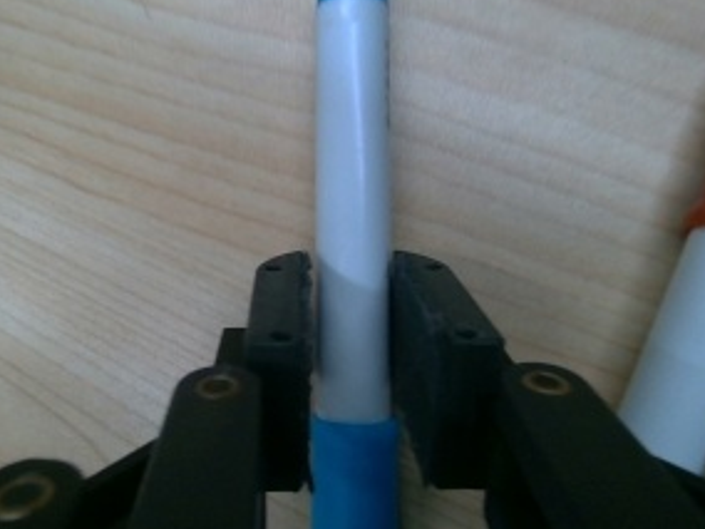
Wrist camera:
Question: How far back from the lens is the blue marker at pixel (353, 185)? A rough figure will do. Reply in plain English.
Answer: I'd estimate 9 centimeters.

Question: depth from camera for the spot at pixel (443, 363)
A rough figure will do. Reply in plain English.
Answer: The camera is 7 centimeters from the spot at pixel (443, 363).

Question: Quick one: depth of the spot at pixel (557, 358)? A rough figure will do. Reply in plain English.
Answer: The camera is 11 centimeters from the spot at pixel (557, 358).

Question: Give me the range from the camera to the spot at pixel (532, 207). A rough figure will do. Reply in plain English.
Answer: 12 centimeters from the camera.

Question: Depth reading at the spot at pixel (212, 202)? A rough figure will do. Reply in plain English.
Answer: About 12 centimeters from the camera.

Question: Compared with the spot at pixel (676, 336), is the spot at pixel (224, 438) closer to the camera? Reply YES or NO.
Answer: YES.

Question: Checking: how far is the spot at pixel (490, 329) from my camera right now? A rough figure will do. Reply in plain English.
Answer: Close to 7 centimeters.

